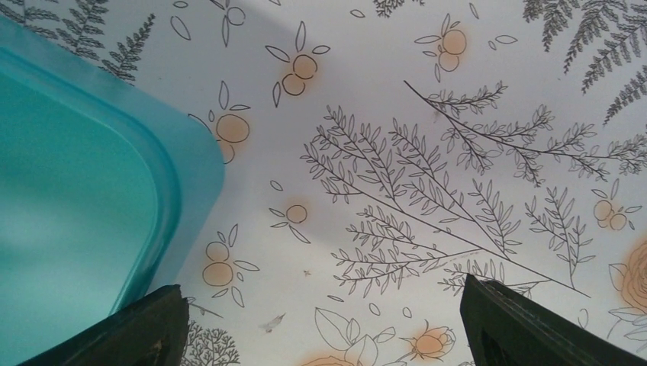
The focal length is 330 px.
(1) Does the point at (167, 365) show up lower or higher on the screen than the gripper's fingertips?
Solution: lower
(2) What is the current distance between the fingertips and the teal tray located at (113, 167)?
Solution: roughly 98mm
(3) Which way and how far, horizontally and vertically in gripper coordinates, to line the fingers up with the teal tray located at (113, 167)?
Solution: left: 85mm, up: 24mm
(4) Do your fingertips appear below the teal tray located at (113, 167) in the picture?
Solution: yes
